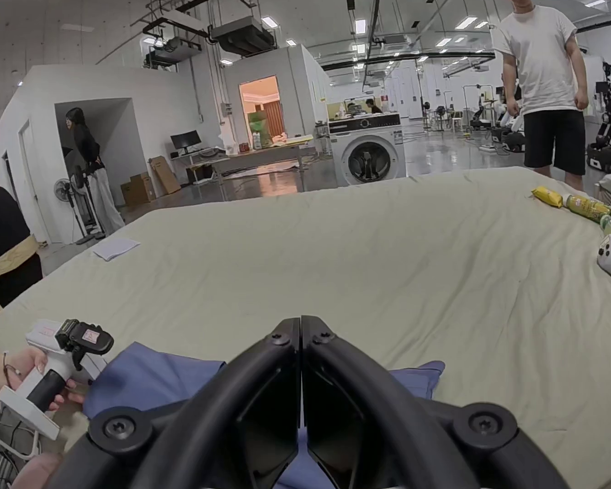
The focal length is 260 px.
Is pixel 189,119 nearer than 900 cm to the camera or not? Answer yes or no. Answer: Yes.
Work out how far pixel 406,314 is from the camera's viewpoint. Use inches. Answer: 15.1 in.
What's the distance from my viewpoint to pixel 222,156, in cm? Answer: 196.8 cm.
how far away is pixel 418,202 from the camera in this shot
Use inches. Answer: 30.2 in.
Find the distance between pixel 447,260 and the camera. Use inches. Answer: 18.6 in.
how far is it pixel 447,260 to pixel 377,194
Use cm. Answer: 49.0 cm.
